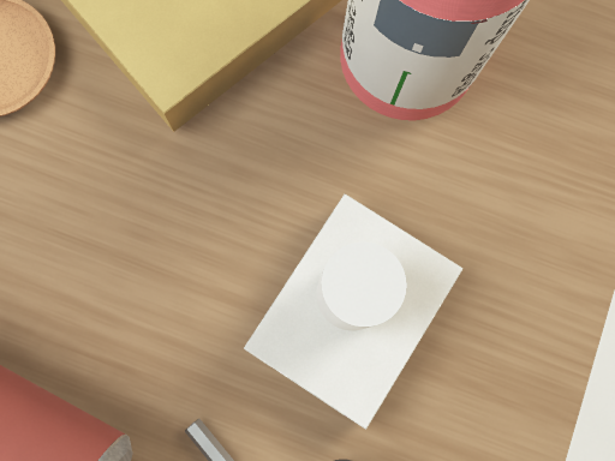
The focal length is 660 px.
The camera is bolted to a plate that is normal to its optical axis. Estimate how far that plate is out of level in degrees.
10

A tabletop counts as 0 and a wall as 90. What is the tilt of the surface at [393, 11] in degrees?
90

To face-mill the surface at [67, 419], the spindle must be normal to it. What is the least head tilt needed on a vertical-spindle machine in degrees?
71

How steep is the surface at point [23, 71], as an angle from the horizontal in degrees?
0

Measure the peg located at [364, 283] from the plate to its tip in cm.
4.5

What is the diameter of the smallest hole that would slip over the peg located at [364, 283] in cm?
2.9

